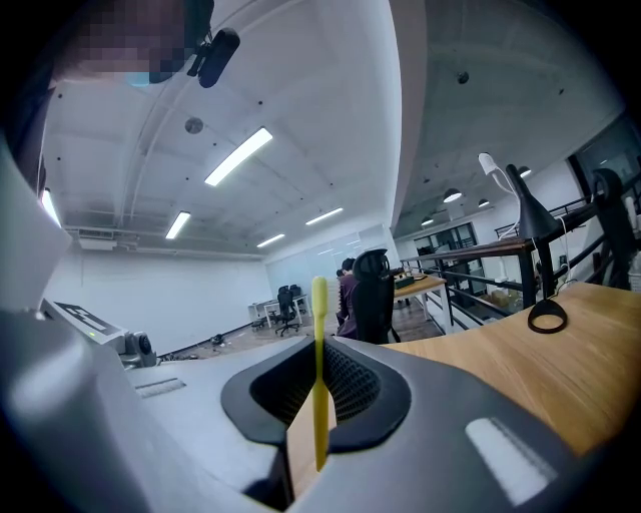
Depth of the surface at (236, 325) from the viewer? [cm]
About 426.3 cm
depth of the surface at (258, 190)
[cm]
About 329.8 cm
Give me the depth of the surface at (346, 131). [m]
About 2.248 m
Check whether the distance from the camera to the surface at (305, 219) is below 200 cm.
No
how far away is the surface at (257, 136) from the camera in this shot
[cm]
About 132.7 cm
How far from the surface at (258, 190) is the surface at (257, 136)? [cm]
About 214.3 cm
